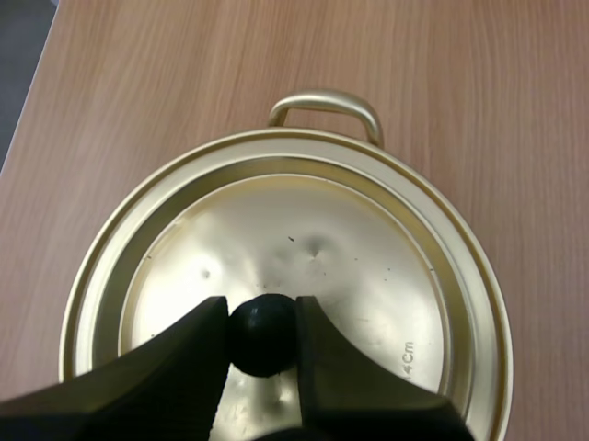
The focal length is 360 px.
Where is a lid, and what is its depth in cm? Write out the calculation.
Location: (291, 211)
Endpoints: (107, 221), (495, 278)
Apparent size = √((495 - 107)² + (278 - 221)²) = 392 px
Real size ≈ 14.8 cm
Distance = focal length · real size / apparent size = 360 · 14.8 / 392 = 13.6 cm
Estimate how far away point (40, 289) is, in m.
0.23
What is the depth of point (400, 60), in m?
0.24
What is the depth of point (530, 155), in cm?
21.9
